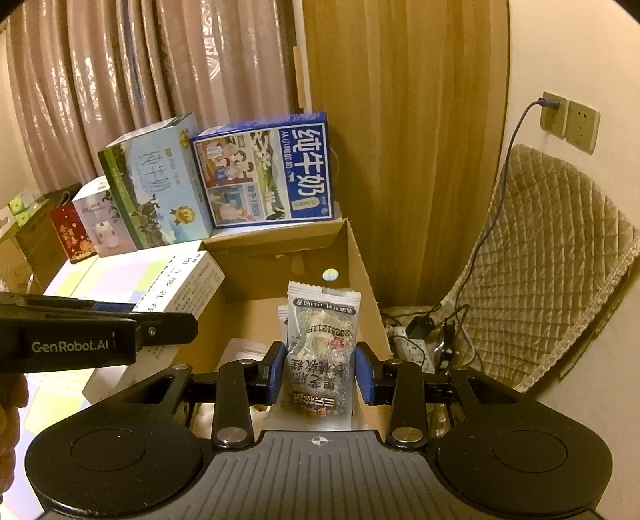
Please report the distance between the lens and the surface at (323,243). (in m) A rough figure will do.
0.42 m.
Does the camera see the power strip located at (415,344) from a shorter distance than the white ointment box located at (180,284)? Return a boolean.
False
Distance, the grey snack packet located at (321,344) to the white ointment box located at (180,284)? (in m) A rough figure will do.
0.10 m.
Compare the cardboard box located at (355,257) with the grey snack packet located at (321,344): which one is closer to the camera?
The grey snack packet.
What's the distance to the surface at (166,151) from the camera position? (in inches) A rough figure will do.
20 in.
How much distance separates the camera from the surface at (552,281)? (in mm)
456 mm.
